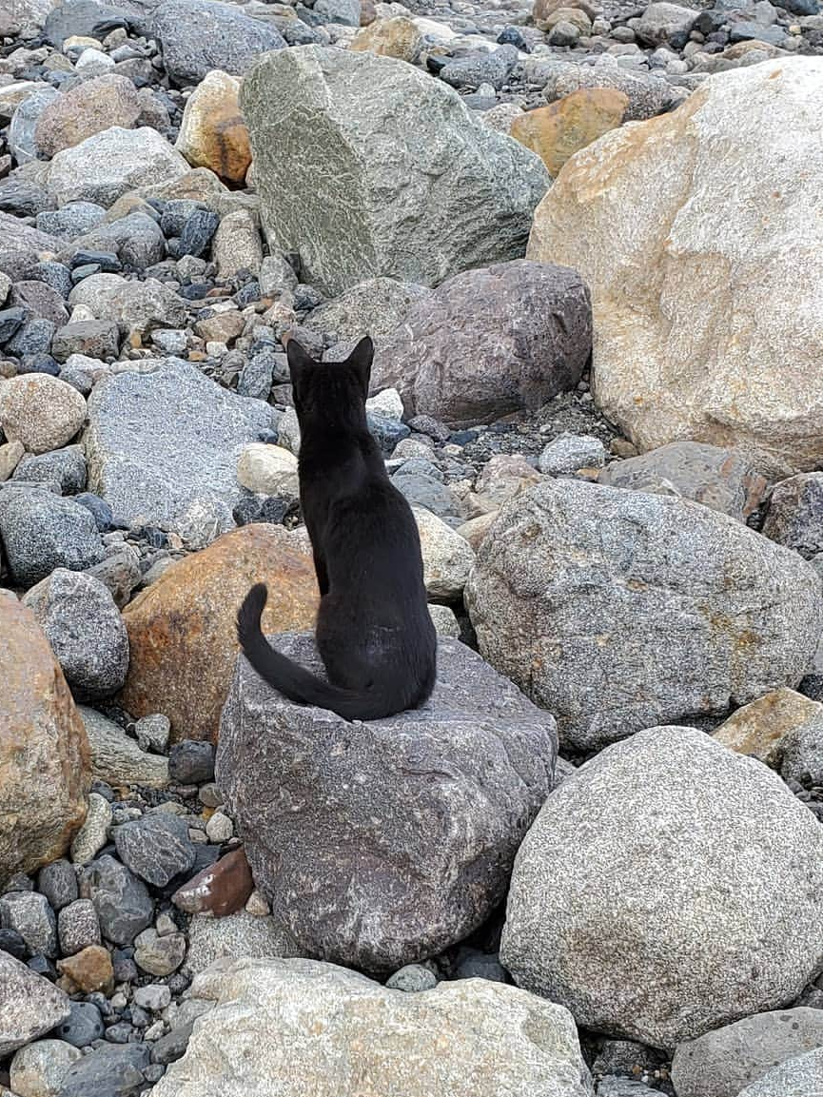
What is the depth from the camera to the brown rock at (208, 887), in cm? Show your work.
Edges: (176, 907), (247, 858)
Physical span across the line of sight ~ 26.4 cm
Span in the image = sqrt((247 - 176)**2 + (907 - 858)**2) = 86 px
Focal length ~ 1370 px
Distance from the camera = focal length * physical span / span in the image = 1370 * 26.4 / 86 = 420.6 cm
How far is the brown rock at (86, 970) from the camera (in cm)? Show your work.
Edges: (58, 970), (113, 970)
Physical span across the line of sight ~ 16.2 cm
Span in the image = 113 - 58 = 55 px
Distance from the camera = focal length * physical span / span in the image = 1370 * 16.2 / 55 = 403.5 cm
